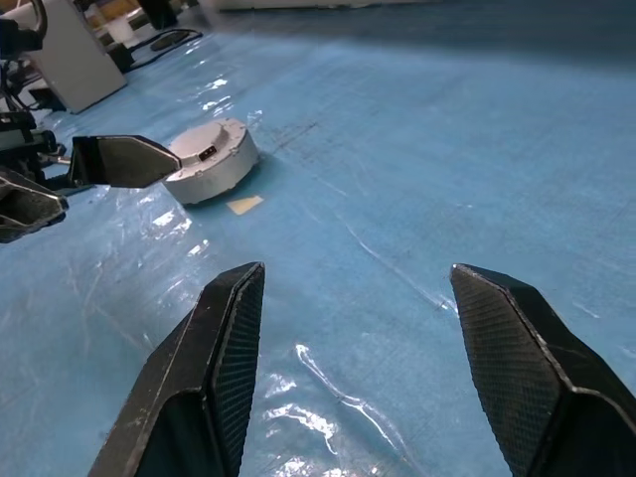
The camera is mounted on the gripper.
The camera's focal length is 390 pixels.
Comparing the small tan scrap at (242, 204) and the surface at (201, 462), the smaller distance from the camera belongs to the surface at (201, 462).
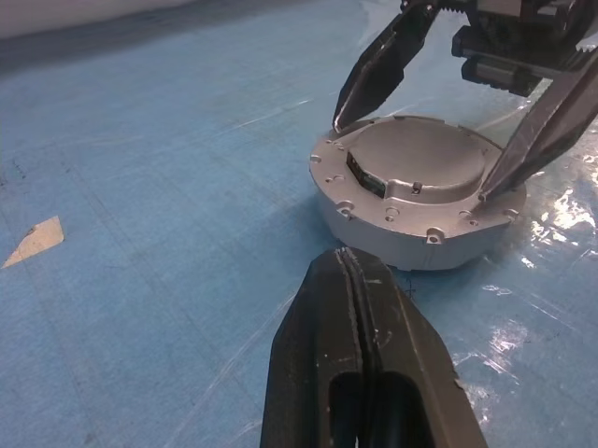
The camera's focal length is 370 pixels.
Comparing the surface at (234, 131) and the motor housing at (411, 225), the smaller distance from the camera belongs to the motor housing at (411, 225).
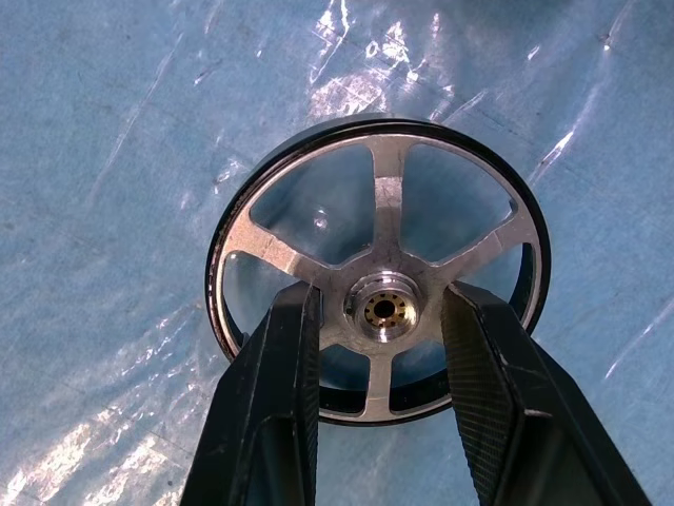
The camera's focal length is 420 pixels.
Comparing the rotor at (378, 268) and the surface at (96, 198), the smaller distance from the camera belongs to the rotor at (378, 268).
